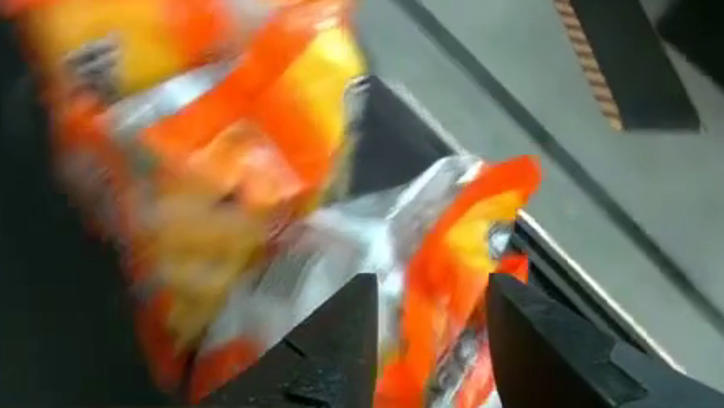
Q1. how far away is the spot at <550, 165> from the camera in this shot
A1. about 60.7 in

Q2. If I'm looking through this camera, how far away is the spot at <446, 278>?
A2. about 6.5 in

Q3. which of the spot at <619, 292> and the spot at <162, 27> does the camera see from farther away
A3. the spot at <619, 292>

Q4. Quick check: how far is the spot at <468, 134> from the spot at <619, 292>?
A4. about 23.4 in

Q5. Compute the depth of the spot at <468, 134> in camera coordinates.
A5. about 58.9 in

Q6. Tell me: the spot at <339, 112> or the spot at <74, 264>, which is nearer the camera?
A6. the spot at <339, 112>

